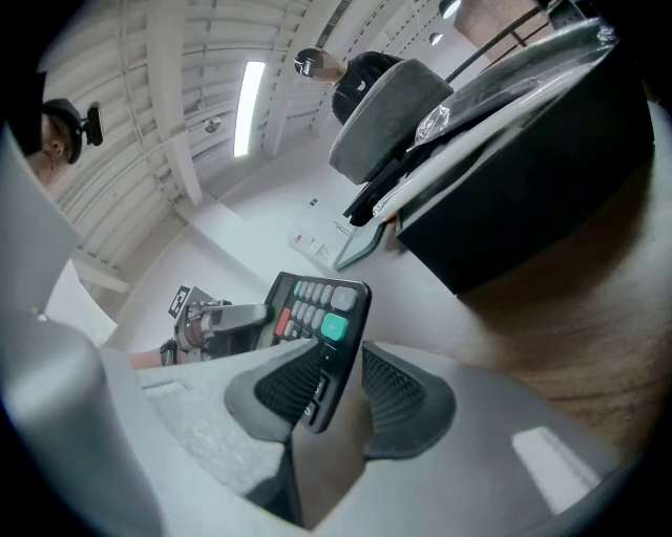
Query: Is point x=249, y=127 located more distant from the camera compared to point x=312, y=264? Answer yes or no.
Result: No
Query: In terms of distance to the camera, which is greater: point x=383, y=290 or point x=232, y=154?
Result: Point x=232, y=154
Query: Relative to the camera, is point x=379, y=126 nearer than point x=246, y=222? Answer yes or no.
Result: Yes
